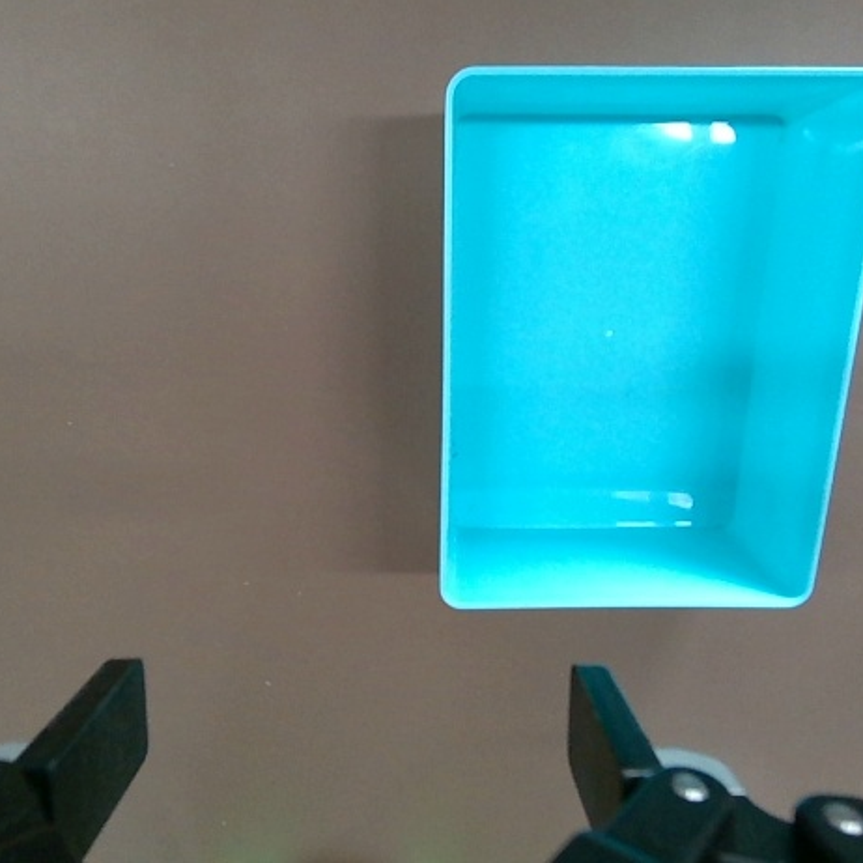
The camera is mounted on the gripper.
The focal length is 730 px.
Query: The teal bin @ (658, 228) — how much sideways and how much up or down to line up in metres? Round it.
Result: 0.19 metres to the right; 0.15 metres up
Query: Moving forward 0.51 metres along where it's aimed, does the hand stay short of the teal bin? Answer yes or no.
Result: no
